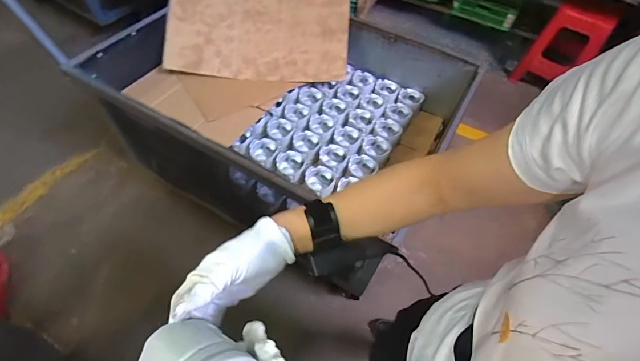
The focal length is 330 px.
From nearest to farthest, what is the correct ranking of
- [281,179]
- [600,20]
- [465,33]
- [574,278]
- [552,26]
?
1. [574,278]
2. [281,179]
3. [600,20]
4. [552,26]
5. [465,33]

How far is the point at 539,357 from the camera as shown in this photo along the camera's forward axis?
212 mm

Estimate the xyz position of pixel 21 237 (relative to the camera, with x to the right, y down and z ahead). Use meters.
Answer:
(-1.165, 0.224, 1.302)

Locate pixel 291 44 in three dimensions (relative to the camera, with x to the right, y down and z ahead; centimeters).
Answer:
(-10.5, -49.4, 121.3)

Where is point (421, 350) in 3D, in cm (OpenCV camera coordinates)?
(12.2, 20.5, 40.1)

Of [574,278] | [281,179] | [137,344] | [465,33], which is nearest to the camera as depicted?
[574,278]

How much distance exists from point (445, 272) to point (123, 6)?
2.047m

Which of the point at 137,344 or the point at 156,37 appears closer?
the point at 156,37

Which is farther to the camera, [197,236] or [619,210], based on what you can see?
[197,236]

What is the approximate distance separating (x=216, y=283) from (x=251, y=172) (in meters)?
0.479

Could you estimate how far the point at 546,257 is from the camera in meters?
0.228

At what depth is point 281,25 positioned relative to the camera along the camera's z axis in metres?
1.187

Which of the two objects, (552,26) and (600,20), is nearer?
(600,20)

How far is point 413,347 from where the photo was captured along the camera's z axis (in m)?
0.413

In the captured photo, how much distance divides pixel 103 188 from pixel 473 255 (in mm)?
1555

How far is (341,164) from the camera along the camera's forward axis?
1.042 metres

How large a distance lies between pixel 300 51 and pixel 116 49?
597 millimetres

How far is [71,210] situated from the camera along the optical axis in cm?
137.9

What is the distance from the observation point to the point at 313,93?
48.64 inches

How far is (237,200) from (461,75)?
35.00 inches

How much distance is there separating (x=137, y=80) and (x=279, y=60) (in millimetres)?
486

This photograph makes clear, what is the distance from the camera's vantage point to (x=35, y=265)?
1269 mm

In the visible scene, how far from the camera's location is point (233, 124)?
45.54 inches
